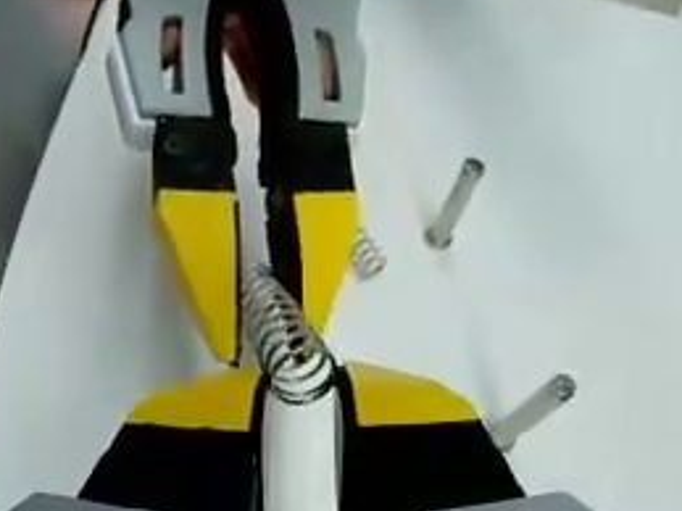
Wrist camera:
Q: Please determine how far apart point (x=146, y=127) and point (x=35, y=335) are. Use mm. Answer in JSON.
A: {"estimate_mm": 136}
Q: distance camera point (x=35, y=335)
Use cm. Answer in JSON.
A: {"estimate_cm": 22.4}
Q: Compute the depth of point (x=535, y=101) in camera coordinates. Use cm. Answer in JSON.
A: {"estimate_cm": 44.2}
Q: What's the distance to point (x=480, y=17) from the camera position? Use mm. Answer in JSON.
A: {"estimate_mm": 532}
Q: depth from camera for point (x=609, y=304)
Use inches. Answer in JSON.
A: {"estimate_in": 12.3}
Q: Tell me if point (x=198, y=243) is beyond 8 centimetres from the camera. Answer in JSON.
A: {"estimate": true}
